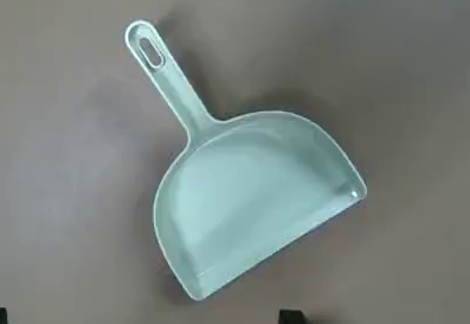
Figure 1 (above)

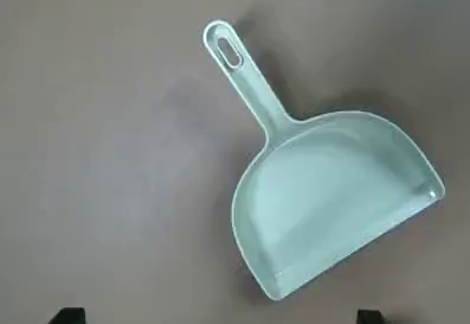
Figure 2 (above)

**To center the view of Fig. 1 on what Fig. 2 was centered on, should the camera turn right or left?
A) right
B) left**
B

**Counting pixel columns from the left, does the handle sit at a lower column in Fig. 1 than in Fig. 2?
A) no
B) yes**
B

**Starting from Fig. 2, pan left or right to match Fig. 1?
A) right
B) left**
A

